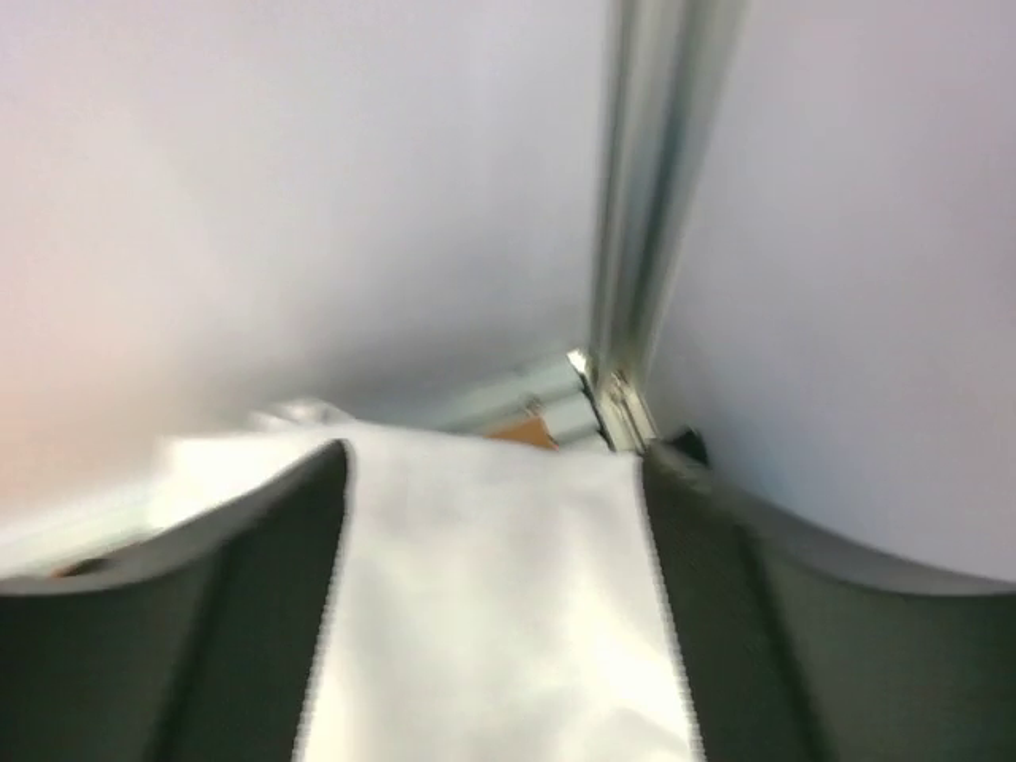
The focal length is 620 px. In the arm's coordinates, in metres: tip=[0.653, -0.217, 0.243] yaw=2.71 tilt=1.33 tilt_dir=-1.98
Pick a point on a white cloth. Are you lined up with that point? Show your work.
White cloth: at (496, 627)
Spot straight below the gripper: (519, 539)
Gap right in the picture ≈ -0.009 m
Gap up in the picture ≈ -0.031 m
Picture right, in the arm's axes = (cos(yaw), sin(yaw)) = (cos(2.71), sin(2.71)) = (-0.908, 0.418)
Picture up, in the arm's axes = (-sin(yaw), cos(yaw)) = (-0.418, -0.908)
Move = gap right · picture right + gap up · picture up = -0.009 · (-0.908, 0.418) + (-0.031) · (-0.418, -0.908) = (0.021, 0.024) m
New position = tip + move = (0.653, -0.217) + (0.021, 0.024) = (0.674, -0.193) m
Distance to move = √(0.021² + 0.024²) = 0.032 m
Lined up (within 0.02 m)? 0.032 ≥ 0.02, so no
